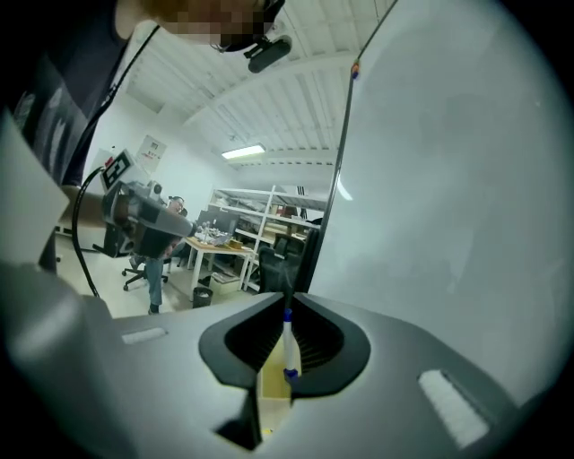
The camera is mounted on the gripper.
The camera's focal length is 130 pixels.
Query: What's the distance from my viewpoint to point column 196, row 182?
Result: Somewhere near 8.6ft.
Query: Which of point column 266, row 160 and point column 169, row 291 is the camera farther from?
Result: I'd go with point column 266, row 160.
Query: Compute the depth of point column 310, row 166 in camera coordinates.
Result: That's 9.1ft.
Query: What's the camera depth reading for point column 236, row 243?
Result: 6.5ft, roughly.
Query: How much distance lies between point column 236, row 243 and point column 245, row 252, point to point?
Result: They're about 0.7ft apart.
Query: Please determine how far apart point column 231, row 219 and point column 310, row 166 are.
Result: About 6.5ft, straight-line.
